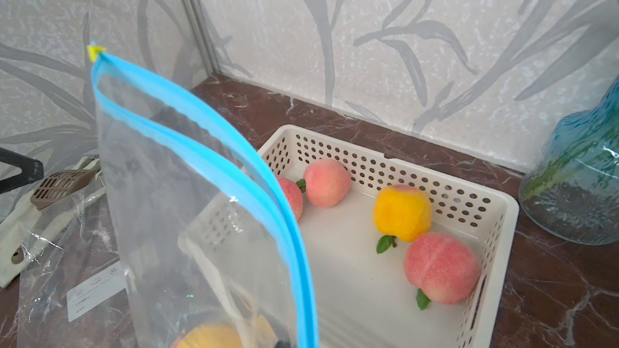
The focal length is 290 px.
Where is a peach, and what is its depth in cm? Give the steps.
Position in the image: (441, 265)
Opposite edges: (421, 290), (463, 243)
Size in pixels = sqrt((463 - 421)^2 + (290 - 243)^2) = 63 px
Physical size: about 6.8 cm
Depth = focal length * physical size / size in pixels = 290 * 6.8 / 63 = 31.3 cm
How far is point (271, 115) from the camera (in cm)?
65.9
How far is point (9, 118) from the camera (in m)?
0.564
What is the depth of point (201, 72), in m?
0.843
